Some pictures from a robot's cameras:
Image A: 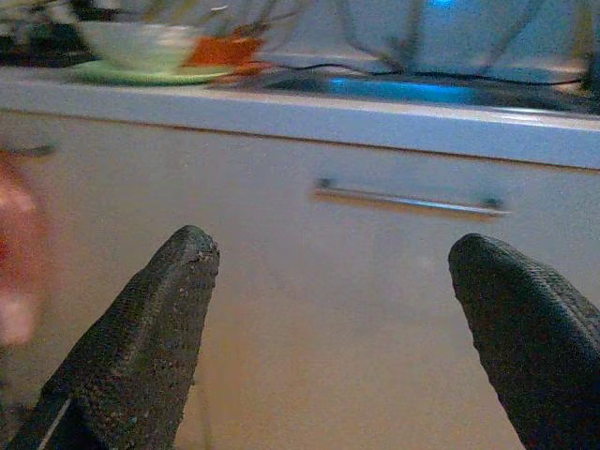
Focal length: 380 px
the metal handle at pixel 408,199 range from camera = 16.0 in.
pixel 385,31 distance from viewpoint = 32.5 in.
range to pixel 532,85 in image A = 31.1 in.
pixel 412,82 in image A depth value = 30.0 in.
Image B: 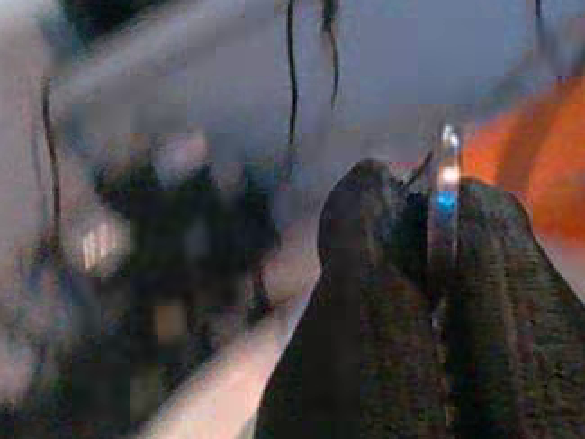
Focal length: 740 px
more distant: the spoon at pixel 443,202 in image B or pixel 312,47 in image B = Pixel 312,47 in image B.
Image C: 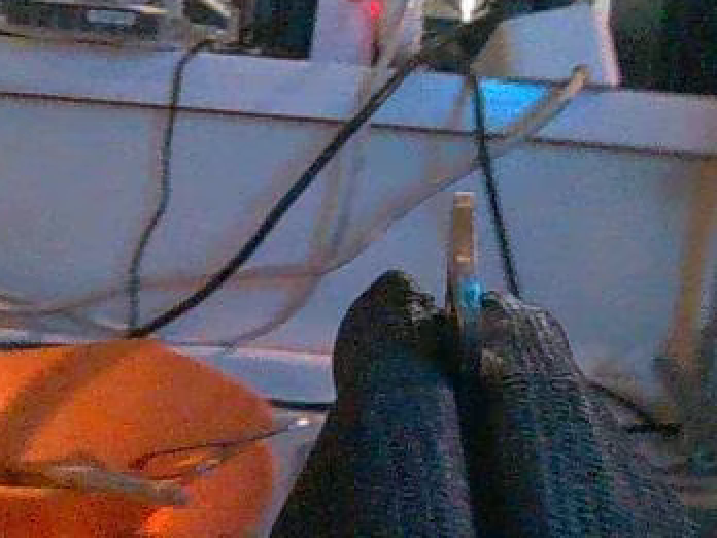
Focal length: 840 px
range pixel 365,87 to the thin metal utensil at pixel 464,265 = 17.5 in.
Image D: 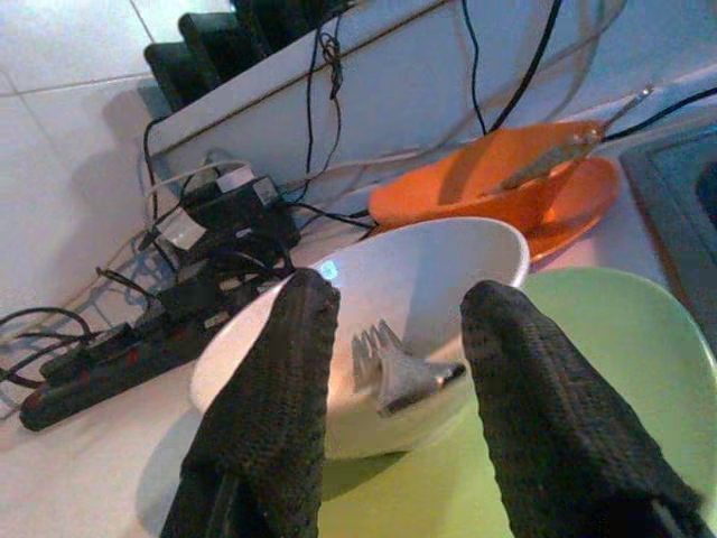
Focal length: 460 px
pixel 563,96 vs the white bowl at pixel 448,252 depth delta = 9.4 in.
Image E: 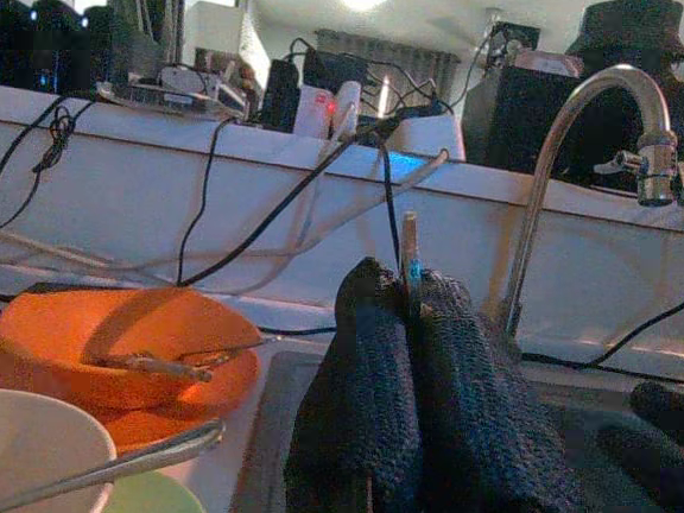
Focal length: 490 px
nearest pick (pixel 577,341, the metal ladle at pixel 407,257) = The metal ladle at pixel 407,257.
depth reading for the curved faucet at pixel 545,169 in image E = 19.9 in.
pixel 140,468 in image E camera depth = 7.4 in.
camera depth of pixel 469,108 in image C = 20.5 in.
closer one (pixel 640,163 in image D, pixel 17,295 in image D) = Pixel 640,163 in image D.
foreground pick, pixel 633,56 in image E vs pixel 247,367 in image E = Pixel 247,367 in image E.
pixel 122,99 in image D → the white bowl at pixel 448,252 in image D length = 27.4 in.
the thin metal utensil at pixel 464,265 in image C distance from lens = 3.4 in.
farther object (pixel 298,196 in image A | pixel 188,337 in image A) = Pixel 298,196 in image A.
